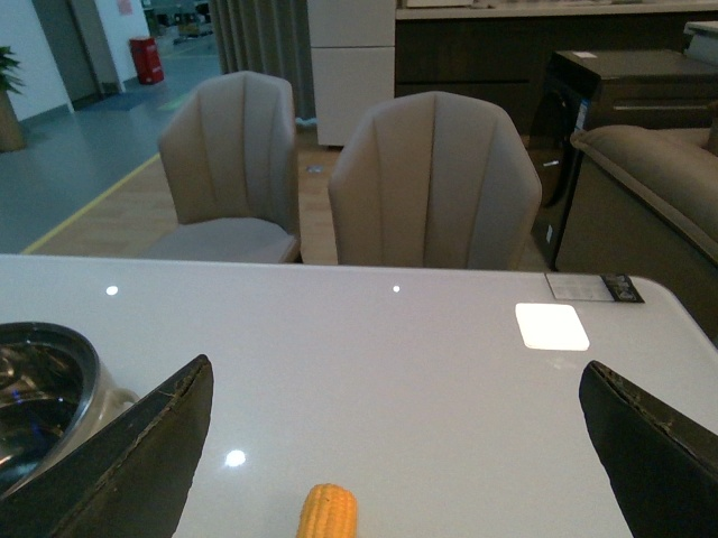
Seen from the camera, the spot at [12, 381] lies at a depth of 44.2 centimeters.
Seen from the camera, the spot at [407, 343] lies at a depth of 63.4 centimeters.
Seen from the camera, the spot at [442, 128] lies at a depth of 102.9 centimeters.
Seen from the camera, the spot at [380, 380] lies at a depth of 57.4 centimeters.
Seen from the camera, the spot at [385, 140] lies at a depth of 103.4 centimeters.
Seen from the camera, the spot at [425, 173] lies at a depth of 106.5 centimeters.
